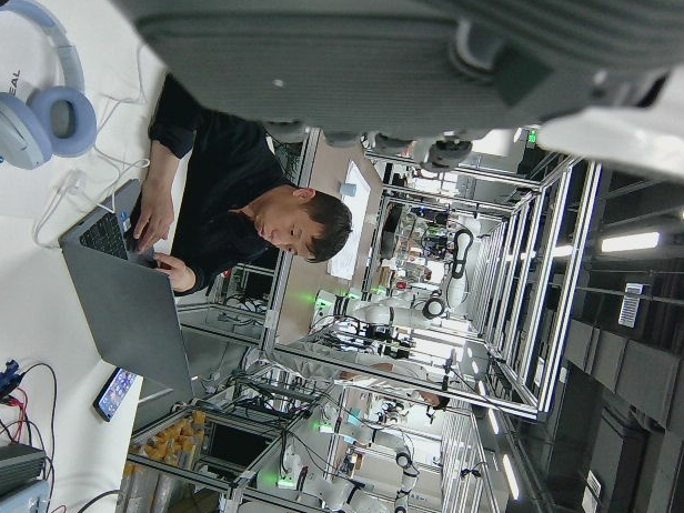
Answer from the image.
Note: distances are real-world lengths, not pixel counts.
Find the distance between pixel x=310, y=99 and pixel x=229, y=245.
~115 cm
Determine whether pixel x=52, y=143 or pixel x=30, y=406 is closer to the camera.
pixel x=52, y=143
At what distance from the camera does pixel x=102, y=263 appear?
~88 cm
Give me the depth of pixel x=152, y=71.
~99 cm
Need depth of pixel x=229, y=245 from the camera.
~122 cm
